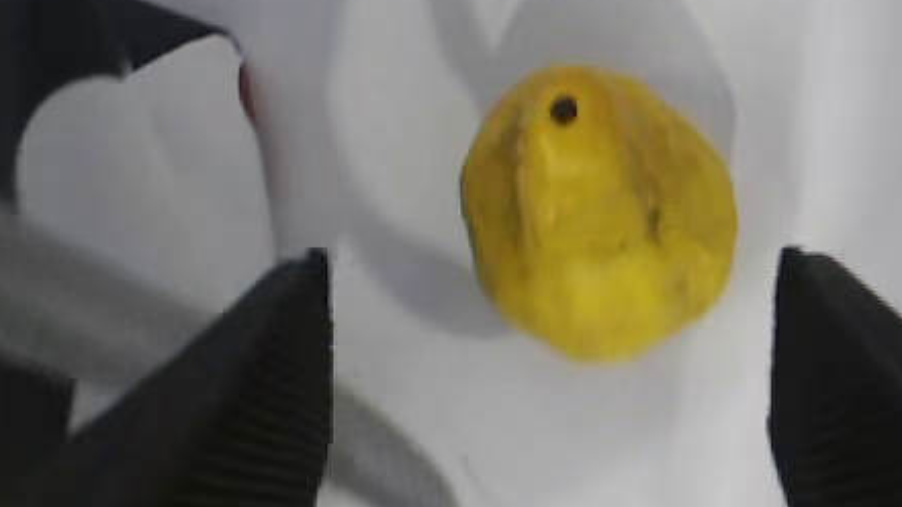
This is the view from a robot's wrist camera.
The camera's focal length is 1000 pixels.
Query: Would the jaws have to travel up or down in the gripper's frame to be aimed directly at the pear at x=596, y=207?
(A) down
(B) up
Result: (A) down
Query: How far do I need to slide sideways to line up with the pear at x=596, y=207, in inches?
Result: right 0.5 inches
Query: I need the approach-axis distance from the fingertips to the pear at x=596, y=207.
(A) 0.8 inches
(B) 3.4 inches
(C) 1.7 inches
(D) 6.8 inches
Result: (B) 3.4 inches
